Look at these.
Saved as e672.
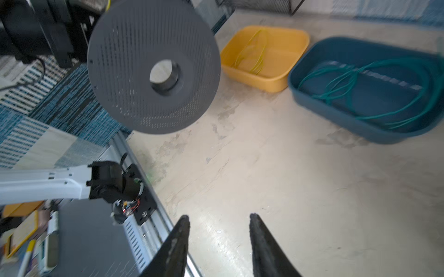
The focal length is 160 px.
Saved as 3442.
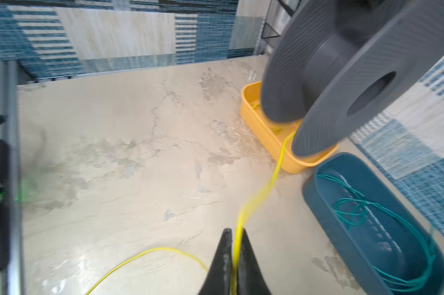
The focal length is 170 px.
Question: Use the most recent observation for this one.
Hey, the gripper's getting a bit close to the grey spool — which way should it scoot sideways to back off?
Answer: Left.

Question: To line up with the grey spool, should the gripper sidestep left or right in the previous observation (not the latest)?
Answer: Left.

